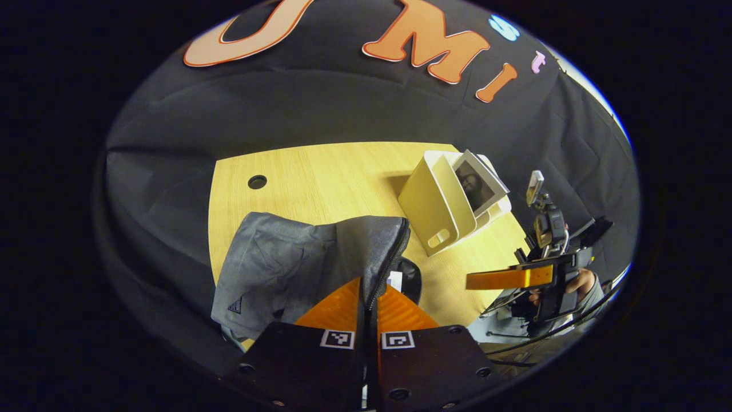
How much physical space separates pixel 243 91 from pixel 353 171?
453mm

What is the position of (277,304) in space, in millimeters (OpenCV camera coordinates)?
(-165, 204, 275)

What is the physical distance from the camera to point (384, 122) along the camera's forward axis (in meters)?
0.608

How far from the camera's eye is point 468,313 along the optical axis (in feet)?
1.309

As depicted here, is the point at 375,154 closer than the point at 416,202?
No

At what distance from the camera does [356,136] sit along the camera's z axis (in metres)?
0.656

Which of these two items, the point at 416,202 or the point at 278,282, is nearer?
the point at 278,282

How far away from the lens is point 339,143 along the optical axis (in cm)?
65.7

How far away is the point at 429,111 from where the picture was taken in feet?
1.942

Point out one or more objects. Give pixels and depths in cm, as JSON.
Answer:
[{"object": "grey schoolbag", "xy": [297, 257], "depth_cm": 35.3}, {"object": "bookshelf", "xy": [434, 206], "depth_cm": 43.1}, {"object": "wooden table", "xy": [320, 171], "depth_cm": 56.0}]

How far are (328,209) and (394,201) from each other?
0.211m

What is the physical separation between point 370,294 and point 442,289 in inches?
16.91

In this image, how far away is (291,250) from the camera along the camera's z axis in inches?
14.24

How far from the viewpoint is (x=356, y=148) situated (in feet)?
2.218

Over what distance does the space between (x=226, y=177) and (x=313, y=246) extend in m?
0.391

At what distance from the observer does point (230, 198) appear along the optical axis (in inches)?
16.44

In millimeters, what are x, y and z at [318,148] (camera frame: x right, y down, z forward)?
(-166, -255, 621)

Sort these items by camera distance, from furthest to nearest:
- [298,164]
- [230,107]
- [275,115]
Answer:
[298,164] > [275,115] > [230,107]
